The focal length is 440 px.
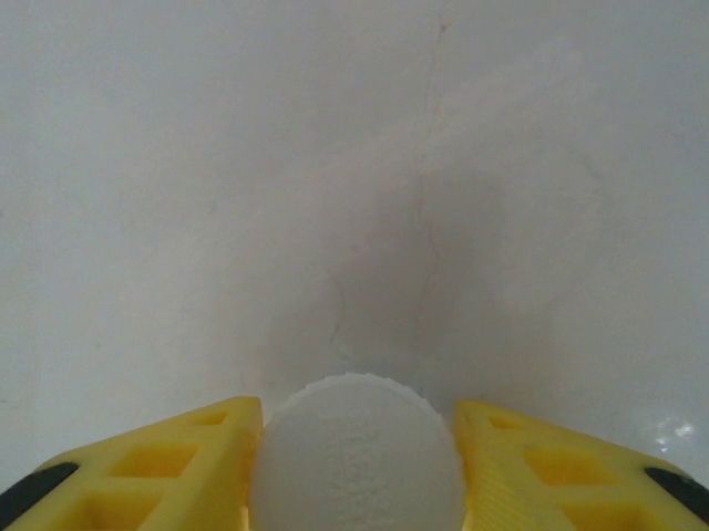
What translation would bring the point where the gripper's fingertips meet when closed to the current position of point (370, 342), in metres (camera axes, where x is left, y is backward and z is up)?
(-0.003, -0.007, 0.016)

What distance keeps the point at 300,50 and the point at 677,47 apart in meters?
0.076

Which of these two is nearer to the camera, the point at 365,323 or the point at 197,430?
the point at 197,430

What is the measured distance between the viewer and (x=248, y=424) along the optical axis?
0.281 feet

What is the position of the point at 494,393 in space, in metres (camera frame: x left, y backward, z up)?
(-0.032, -0.097, -0.029)

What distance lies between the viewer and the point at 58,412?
118 mm

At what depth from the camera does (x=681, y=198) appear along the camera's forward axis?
86 millimetres

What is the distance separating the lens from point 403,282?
3.86 inches

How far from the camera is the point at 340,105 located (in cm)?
9.7

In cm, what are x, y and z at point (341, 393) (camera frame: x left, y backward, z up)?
(0.2, -8.1, -2.4)

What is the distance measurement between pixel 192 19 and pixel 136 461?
3.74 inches

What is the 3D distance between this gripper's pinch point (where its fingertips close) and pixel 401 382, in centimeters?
1.4

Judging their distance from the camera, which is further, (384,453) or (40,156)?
(40,156)

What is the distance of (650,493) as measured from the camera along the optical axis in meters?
0.059

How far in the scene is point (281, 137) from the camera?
0.327 ft

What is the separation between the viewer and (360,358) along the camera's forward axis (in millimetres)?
102

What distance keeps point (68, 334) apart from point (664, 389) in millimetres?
144

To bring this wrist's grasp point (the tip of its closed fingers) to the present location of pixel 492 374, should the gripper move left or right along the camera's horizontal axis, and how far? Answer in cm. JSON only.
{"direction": "right", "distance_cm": 3.0}

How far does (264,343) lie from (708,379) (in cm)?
9.6

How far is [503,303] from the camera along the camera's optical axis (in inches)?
3.72

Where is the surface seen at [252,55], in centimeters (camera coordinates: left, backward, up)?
(2.3, -9.9, 4.8)

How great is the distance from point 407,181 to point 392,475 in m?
0.059

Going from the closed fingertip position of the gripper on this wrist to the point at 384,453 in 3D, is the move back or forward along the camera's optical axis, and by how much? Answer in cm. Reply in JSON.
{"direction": "back", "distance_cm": 1.7}

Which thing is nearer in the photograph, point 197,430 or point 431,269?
point 197,430

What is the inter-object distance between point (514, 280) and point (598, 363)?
0.082 ft
